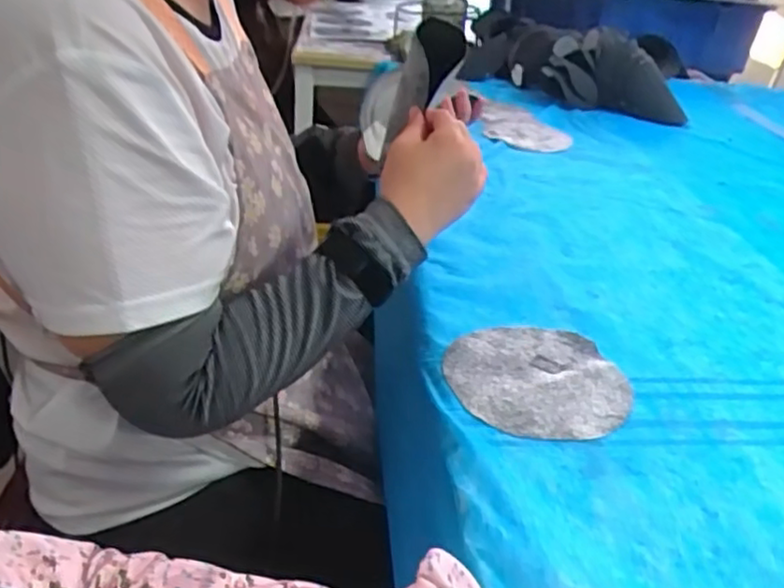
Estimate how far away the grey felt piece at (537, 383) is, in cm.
57.8
